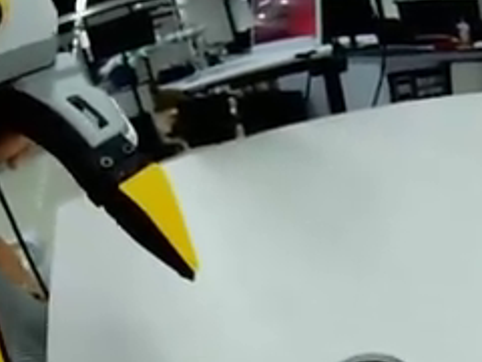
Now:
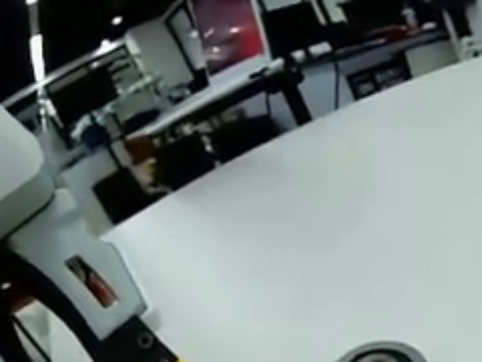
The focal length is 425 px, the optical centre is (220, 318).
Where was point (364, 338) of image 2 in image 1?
[366, 348]
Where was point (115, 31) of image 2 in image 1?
out of view
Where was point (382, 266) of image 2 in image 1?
[394, 276]
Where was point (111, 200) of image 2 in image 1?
hidden
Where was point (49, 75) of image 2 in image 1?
[90, 7]
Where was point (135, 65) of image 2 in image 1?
[178, 15]
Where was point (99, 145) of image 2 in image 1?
[125, 85]
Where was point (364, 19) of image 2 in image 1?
[418, 21]
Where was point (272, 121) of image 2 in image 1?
[305, 101]
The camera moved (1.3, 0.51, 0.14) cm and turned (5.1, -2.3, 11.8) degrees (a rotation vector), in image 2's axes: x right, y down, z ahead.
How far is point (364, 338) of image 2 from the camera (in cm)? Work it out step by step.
Match in image 1: (366, 348)
Lens distortion: too large to triangulate
Estimated depth ≈ 19.4 cm
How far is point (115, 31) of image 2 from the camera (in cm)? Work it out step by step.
Match in image 1: out of view, so can't triangulate
Estimated depth ≈ 357.7 cm
